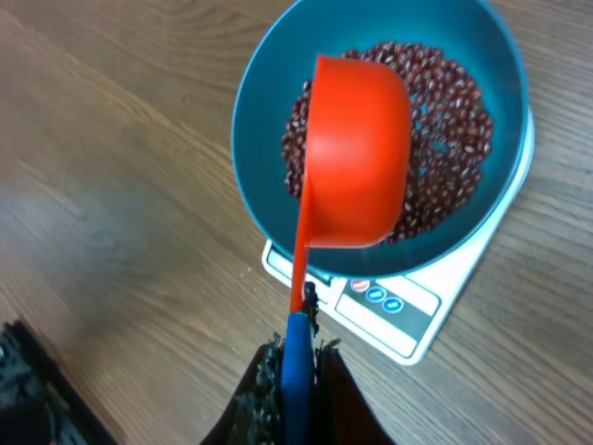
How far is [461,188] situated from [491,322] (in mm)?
104

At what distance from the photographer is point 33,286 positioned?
1.851 ft

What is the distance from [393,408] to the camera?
30.9cm

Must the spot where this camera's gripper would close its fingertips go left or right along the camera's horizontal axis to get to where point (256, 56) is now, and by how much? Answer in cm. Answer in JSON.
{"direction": "left", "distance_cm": 2.8}

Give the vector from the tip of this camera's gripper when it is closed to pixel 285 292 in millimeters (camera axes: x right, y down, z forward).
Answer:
(-12, 27, 261)

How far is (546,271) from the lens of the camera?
256 mm

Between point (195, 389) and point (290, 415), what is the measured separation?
15.18 inches

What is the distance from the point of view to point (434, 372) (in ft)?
0.961

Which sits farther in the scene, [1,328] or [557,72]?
[1,328]

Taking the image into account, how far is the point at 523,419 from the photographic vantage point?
0.865ft

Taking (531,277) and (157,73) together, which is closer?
(531,277)

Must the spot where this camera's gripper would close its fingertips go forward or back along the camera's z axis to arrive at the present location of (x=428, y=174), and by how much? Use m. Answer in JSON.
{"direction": "forward", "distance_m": 0.152}

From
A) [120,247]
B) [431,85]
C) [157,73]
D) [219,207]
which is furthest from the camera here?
[120,247]

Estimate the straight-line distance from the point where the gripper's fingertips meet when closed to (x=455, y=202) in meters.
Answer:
0.177

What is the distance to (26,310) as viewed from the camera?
1.882 feet

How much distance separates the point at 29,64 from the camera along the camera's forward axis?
569 mm

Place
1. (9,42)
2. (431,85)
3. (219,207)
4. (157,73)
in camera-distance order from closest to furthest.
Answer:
(431,85), (219,207), (157,73), (9,42)

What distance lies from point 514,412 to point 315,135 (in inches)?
10.25

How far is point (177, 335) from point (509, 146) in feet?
1.182

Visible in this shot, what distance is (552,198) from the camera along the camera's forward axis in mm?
254

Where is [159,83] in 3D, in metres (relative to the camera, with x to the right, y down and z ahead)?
(-0.147, -0.150, 0.437)

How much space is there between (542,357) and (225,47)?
373 millimetres

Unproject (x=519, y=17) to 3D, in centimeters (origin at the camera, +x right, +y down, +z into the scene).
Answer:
(15.1, -13.9, 26.3)

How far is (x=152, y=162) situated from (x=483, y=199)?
348mm

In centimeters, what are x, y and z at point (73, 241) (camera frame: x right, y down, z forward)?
(-28.2, 2.4, 51.7)

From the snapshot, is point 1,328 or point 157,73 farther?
point 1,328

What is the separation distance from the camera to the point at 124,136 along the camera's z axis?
0.466 metres
